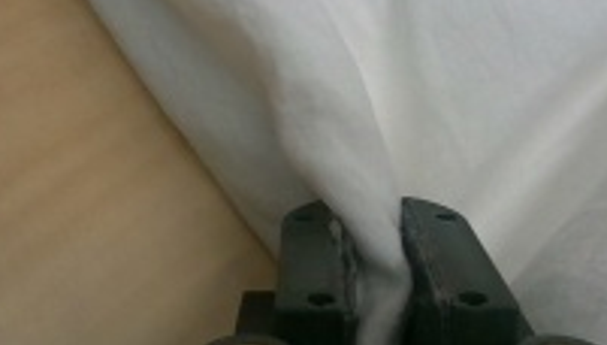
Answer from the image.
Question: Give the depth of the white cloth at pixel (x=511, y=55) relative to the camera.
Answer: 0.144 m

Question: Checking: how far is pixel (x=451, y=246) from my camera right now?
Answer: 0.089 m

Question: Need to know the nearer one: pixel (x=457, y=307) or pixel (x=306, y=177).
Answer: Pixel (x=457, y=307)

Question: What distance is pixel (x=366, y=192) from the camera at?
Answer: 0.101 m

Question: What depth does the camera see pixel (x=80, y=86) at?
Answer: 0.136 m

